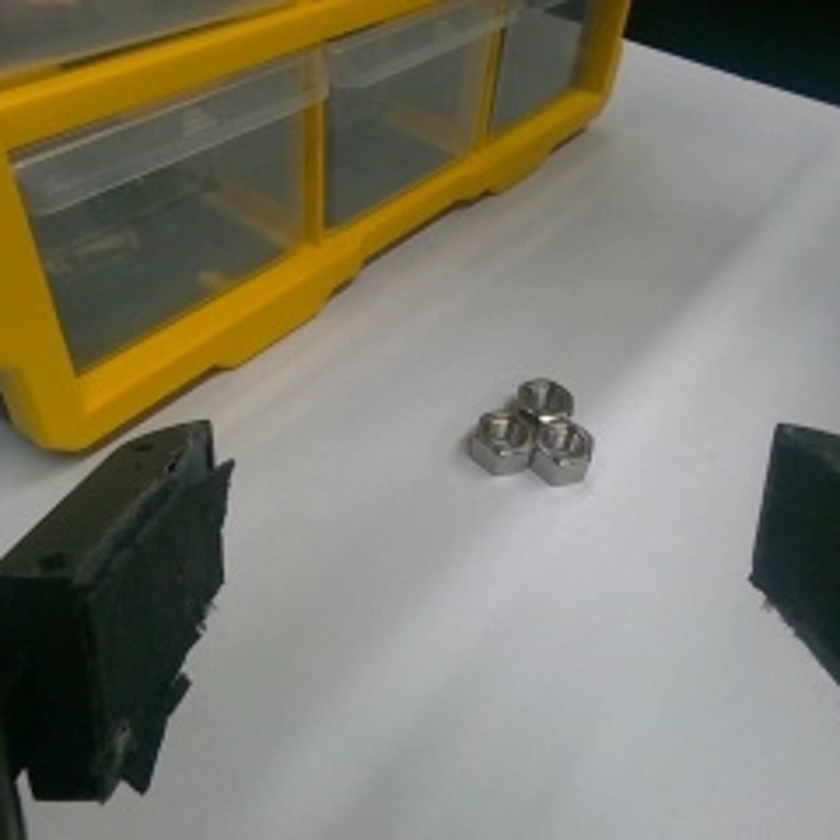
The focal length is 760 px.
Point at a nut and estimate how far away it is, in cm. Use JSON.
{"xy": [565, 442], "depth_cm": 27.9}
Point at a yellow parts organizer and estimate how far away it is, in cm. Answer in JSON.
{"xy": [148, 190], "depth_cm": 23.7}
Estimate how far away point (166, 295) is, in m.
0.267
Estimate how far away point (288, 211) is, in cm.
29.8
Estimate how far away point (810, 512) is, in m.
0.073
